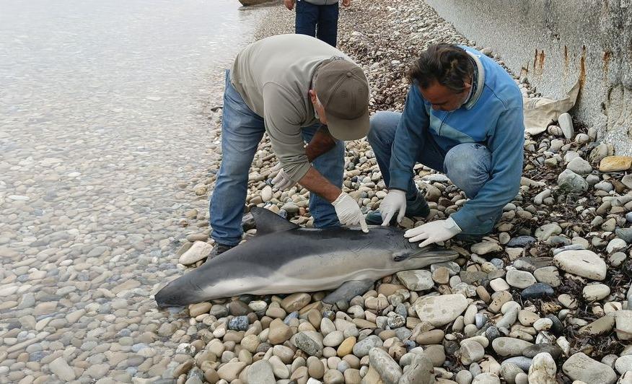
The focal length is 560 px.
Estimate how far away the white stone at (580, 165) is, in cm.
458.2
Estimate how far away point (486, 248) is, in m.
3.96
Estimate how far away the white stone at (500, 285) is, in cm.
360.5
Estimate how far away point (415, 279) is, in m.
3.81
